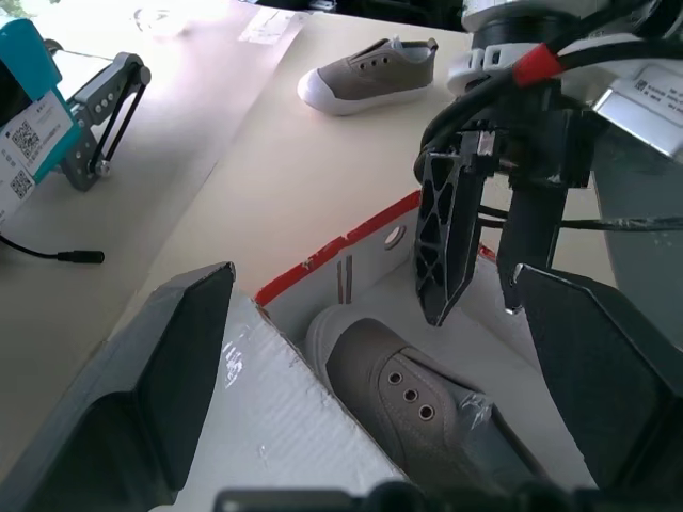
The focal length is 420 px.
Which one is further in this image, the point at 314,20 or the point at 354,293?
the point at 314,20

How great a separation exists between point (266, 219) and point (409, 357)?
0.626 feet

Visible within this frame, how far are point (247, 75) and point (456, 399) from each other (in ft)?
1.43

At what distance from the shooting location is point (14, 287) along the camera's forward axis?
0.32 meters

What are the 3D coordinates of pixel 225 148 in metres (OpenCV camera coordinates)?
(-0.119, -0.109, 0.425)

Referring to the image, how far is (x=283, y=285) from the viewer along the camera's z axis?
0.24 meters

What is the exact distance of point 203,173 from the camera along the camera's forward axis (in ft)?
1.32

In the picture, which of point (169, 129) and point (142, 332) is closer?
point (142, 332)

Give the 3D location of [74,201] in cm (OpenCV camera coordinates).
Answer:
(-24.2, -5.0, 37.5)

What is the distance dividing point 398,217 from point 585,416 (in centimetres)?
21.5

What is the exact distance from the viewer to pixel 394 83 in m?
0.45

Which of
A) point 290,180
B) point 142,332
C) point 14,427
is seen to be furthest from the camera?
point 290,180

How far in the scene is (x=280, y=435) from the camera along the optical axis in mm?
203

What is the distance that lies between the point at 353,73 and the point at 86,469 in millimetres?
455

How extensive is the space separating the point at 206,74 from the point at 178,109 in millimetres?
67

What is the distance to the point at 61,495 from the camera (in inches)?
2.10

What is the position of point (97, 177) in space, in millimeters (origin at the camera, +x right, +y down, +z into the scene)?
(-229, -73, 389)

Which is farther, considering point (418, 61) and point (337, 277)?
point (418, 61)

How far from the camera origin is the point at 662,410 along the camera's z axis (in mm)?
61

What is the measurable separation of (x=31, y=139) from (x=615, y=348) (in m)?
0.35

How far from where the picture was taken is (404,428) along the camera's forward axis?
0.21 m

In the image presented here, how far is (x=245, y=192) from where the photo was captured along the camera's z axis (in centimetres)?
39.0

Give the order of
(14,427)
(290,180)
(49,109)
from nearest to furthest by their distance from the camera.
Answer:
(14,427) < (49,109) < (290,180)
